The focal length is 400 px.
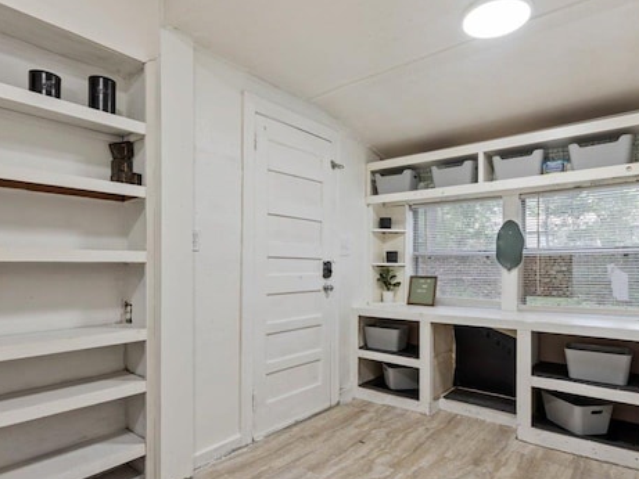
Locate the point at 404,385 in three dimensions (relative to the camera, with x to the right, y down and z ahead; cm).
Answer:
(73, 127, 338)

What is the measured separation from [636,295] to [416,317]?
5.02 ft

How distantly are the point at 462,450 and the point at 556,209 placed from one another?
1968 mm

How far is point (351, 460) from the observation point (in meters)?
2.34

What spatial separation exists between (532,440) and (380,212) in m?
2.24

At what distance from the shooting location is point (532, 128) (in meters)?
3.25

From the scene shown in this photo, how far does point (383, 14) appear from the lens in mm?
2164

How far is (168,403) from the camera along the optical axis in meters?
2.06

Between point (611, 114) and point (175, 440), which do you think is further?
point (611, 114)

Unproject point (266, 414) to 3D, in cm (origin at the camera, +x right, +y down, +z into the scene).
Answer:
(-36, 120, 268)

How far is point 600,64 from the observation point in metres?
2.45

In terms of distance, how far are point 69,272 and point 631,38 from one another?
3.25 m

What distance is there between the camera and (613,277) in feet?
9.41

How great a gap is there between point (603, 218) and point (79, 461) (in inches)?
142

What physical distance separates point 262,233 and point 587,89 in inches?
93.6

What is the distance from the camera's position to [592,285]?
2.96 m

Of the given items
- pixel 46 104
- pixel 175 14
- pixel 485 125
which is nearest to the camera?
pixel 46 104

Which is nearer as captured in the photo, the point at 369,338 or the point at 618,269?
the point at 618,269

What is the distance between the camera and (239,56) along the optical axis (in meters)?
2.53

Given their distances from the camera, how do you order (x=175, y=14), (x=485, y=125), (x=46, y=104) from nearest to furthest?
(x=46, y=104), (x=175, y=14), (x=485, y=125)

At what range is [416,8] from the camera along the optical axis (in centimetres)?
211

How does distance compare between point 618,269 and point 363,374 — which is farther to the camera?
point 363,374

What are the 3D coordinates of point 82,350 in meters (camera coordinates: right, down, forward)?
(-1.25, 0.59, 2.10)
